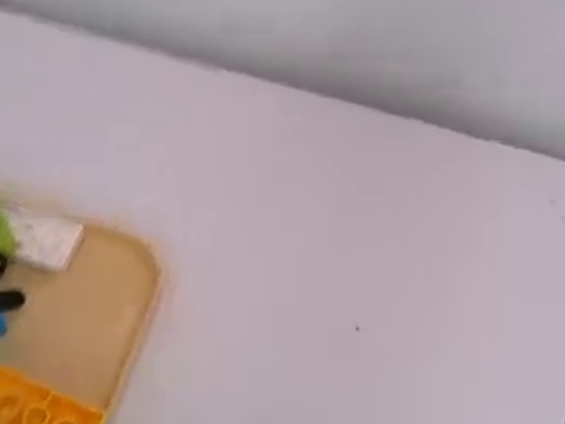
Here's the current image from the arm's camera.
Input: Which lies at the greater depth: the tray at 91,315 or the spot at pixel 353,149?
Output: The spot at pixel 353,149
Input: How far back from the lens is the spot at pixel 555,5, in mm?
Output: Around 424 millimetres
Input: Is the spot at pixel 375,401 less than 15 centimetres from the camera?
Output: No
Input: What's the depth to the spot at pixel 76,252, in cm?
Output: Around 39.2 centimetres
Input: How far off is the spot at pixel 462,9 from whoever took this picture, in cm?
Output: Around 44.2 centimetres
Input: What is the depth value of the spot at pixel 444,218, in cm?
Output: Around 45.2 centimetres
